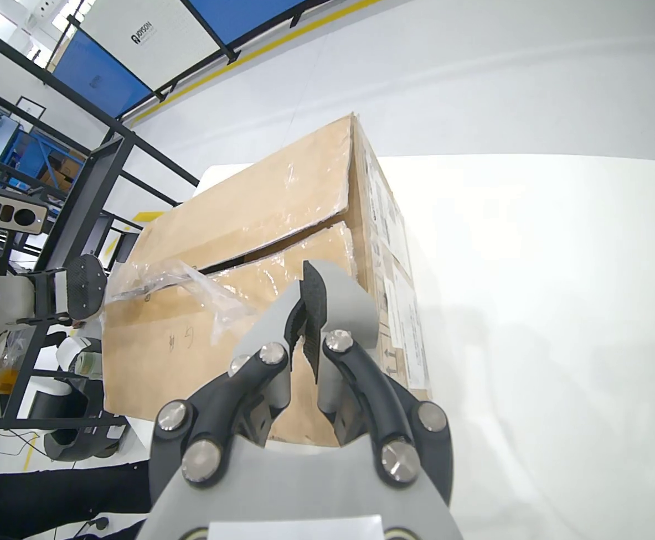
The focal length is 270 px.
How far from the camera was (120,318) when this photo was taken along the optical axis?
0.277 m

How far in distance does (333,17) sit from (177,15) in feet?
4.421

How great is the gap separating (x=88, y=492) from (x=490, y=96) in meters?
1.757

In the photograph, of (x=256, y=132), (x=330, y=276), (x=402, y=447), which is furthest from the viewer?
(x=256, y=132)

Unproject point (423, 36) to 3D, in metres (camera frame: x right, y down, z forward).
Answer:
(0.485, -1.174, 1.304)

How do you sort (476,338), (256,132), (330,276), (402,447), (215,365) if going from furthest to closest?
(256,132) → (476,338) → (215,365) → (330,276) → (402,447)

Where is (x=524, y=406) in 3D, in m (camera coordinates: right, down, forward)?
(0.176, 0.123, 0.240)

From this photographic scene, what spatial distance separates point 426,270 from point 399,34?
5.593 ft

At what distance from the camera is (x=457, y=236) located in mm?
315

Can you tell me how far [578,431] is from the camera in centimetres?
21.7

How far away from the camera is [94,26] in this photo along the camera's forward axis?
6.909 ft

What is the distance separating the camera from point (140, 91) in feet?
8.958

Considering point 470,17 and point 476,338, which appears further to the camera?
point 470,17

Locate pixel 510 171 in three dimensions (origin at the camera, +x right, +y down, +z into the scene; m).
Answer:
(0.210, -0.111, 0.308)

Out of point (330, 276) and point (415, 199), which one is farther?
point (415, 199)

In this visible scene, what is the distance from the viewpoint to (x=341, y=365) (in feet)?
0.251

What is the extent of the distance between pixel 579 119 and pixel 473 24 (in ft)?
2.471

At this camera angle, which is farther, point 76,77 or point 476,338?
point 76,77

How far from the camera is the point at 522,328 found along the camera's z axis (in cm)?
26.1

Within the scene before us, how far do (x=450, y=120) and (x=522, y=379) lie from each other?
1.105 metres

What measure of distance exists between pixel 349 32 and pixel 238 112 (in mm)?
952

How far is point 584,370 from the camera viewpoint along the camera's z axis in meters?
0.229

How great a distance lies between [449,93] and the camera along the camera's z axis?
1106mm
